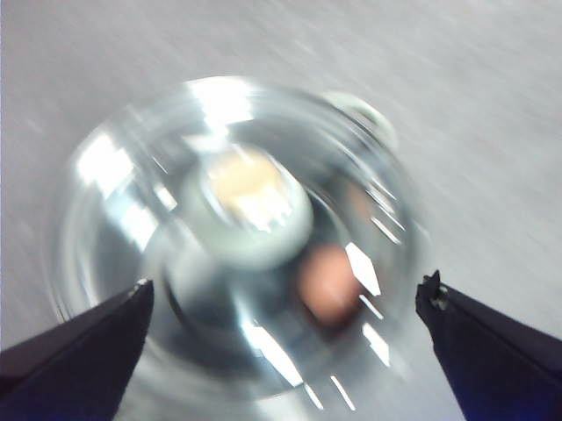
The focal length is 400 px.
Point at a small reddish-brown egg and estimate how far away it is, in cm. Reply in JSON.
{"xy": [328, 285], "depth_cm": 32.5}
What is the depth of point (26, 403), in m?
0.076
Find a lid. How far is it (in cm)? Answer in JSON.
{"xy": [237, 192], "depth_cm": 21.2}
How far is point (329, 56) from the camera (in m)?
0.525
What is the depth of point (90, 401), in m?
0.095
